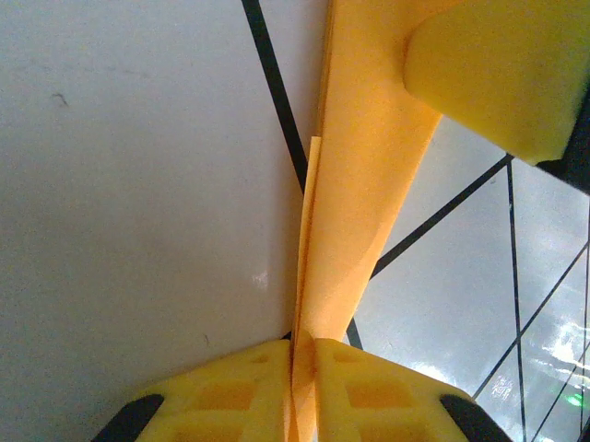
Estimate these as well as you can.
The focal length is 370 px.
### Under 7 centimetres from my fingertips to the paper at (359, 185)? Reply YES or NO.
YES

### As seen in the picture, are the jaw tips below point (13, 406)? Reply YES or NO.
NO

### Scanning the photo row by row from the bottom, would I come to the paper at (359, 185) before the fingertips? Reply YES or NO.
NO

